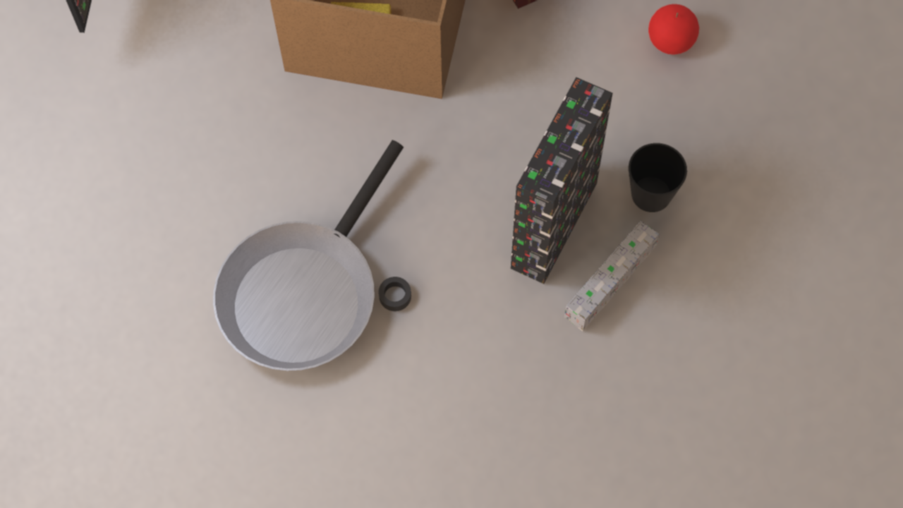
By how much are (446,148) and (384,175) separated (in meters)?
0.133

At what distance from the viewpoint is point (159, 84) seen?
2531 millimetres

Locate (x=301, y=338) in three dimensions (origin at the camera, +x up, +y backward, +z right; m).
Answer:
(-0.126, -2.350, -0.224)

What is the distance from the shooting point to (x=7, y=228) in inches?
95.68

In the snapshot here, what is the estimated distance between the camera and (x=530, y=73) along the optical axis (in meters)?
2.534

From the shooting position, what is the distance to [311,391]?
232.1 centimetres

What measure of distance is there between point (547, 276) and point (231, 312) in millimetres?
479

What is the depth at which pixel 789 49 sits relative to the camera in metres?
2.549

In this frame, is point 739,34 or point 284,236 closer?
point 284,236

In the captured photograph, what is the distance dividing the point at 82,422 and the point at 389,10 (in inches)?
32.09

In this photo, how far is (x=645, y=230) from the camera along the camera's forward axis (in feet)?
7.777

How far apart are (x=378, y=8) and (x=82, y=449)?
0.841m

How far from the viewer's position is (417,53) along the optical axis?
2.400m

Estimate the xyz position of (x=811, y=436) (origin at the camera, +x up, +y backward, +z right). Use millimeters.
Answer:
(-266, -2288, 525)

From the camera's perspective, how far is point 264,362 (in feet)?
7.560

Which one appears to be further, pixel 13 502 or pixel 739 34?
pixel 739 34

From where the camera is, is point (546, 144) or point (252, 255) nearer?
point (546, 144)
